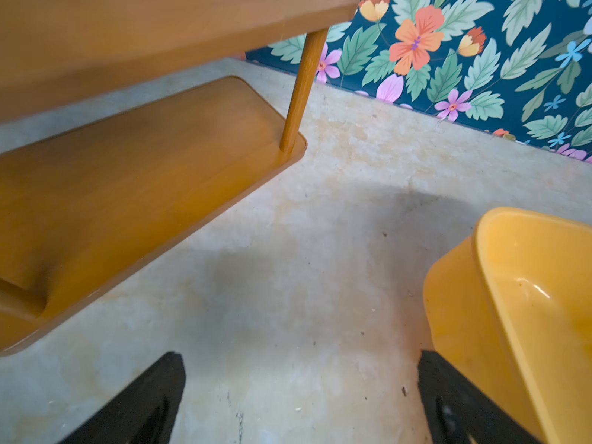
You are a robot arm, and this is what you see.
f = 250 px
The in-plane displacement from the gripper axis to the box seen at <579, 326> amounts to 256 mm to the right and 104 mm down.
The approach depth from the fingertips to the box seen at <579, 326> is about 107 mm.
